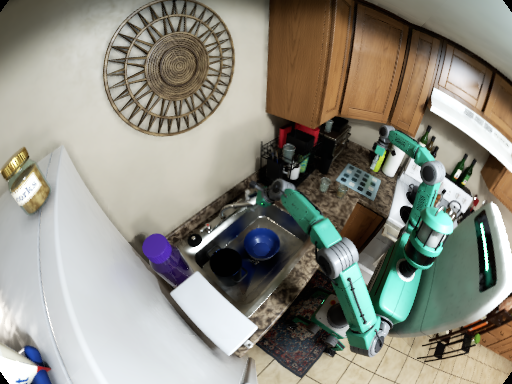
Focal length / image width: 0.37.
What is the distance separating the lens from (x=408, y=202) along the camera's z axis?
114.4 cm

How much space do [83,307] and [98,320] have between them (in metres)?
0.021

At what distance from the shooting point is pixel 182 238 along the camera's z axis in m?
0.930

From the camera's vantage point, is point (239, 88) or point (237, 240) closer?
point (239, 88)

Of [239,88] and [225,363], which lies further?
[239,88]

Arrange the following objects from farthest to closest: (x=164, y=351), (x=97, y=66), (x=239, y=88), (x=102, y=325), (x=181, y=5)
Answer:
1. (x=239, y=88)
2. (x=181, y=5)
3. (x=97, y=66)
4. (x=164, y=351)
5. (x=102, y=325)

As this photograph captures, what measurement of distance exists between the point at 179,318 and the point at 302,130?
46.69 inches

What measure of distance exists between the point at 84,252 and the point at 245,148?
922 mm

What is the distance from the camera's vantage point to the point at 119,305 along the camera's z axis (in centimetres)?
18.1

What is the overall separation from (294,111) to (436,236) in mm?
809

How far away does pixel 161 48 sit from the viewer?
0.414 m

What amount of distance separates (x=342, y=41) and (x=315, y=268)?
1.101 metres

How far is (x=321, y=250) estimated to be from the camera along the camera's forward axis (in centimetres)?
49.2

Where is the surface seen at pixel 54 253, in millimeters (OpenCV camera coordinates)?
(-216, 66, 110)

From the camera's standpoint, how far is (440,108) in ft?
2.067

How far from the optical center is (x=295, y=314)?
139.4 centimetres

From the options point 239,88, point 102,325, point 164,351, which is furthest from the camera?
point 239,88

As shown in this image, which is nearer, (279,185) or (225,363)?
(225,363)

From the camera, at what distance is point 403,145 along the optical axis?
26.52 inches

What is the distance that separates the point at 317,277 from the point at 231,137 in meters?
1.518

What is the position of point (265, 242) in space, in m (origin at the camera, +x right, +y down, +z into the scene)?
(0.057, 0.301, 1.095)

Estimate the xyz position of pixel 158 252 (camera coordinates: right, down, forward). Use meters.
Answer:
(-0.318, 0.197, 0.537)

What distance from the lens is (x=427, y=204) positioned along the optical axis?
0.575 meters
